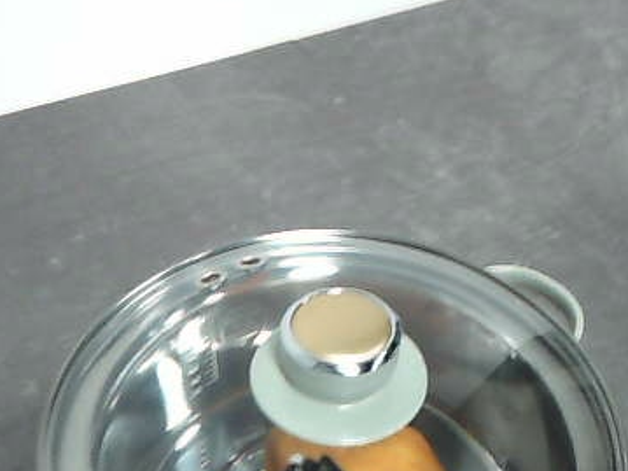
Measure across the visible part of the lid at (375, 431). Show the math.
Physical span ≈ 24.0 cm
Endpoints: (44, 426), (620, 435)
Span in pixels = √((620 - 44)² + (435 - 426)²) = 576 px
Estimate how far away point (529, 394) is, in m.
0.380
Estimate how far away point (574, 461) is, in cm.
34.2
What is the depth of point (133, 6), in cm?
73.2
